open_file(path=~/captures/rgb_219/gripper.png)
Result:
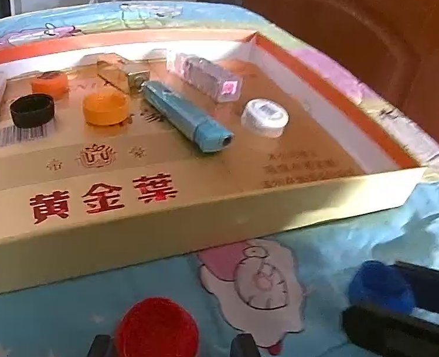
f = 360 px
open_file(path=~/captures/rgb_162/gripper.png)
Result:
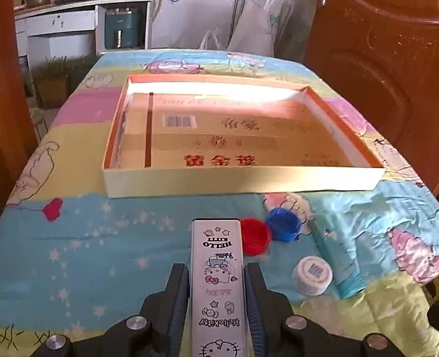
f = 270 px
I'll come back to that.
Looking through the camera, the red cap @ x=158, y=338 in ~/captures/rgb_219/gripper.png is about 11.9 cm away.
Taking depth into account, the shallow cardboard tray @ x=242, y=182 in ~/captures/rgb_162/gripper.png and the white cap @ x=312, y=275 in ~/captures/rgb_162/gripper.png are 10.4 cm apart.
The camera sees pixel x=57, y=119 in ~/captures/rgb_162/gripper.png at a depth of 31.9 cm.
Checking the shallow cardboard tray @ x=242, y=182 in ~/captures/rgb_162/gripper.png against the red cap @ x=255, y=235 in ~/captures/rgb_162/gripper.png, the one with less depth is the red cap.
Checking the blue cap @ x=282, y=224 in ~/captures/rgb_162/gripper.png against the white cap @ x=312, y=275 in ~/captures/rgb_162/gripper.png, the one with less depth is the white cap.
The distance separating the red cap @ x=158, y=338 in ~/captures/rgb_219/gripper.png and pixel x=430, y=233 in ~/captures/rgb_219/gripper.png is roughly 18.9 cm.
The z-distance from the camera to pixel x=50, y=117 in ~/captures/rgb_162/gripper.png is 152.7 cm.
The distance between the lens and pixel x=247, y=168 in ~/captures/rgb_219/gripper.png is 21.5 cm.
